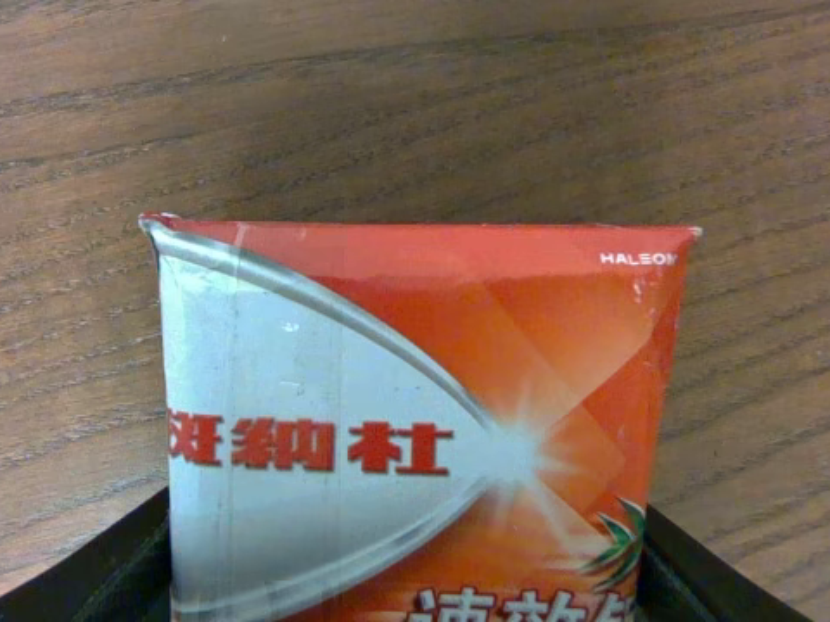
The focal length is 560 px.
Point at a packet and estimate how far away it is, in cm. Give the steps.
Pixel: (415, 365)
Edge pixels: (169, 417), (656, 428)
Size in the image = √((656 − 169)² + (428 − 417)²) = 487 px
Real size ≈ 5.7 cm
Distance = focal length × real size ÷ size in the image = 560 × 5.7 ÷ 487 = 6.6 cm
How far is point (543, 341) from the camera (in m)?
0.063
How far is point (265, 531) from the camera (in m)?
0.065
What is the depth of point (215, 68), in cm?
9.9
